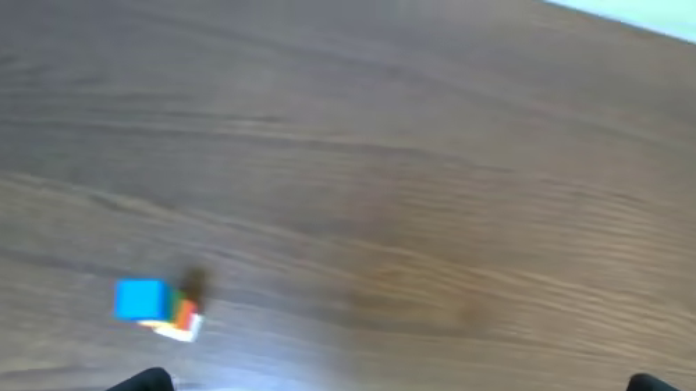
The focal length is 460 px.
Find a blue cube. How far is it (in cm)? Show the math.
Location: (142, 304)
Endpoints: (144, 278), (144, 320)
Size in the image = 320 - 278 = 42 px
Physical size ~ 2.8 cm
Depth = focal length * physical size / size in the image = 460 * 2.8 / 42 = 30.7 cm
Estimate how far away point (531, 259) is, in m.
0.51
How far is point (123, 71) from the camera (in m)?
0.47
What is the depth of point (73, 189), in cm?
43.6
